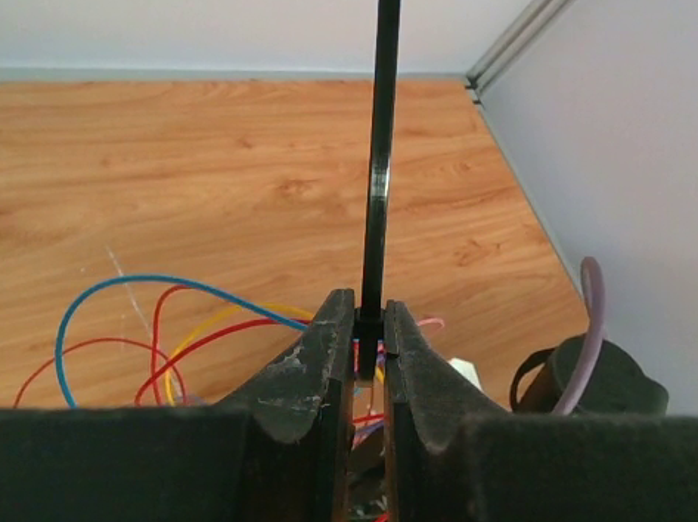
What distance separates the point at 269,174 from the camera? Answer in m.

The point at 269,174 lies at roughly 0.634 metres from the camera.

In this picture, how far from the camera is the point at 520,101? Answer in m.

The z-distance from the camera to the point at 520,101 is 0.886 metres.

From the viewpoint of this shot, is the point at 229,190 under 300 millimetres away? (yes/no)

No.

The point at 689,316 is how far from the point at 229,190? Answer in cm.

The straight-line distance between the point at 229,190 and the point at 689,316 is 60.4 centimetres.

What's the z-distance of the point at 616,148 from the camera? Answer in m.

The z-distance from the camera to the point at 616,148 is 0.774 metres.

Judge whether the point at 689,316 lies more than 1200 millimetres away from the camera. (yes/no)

No.

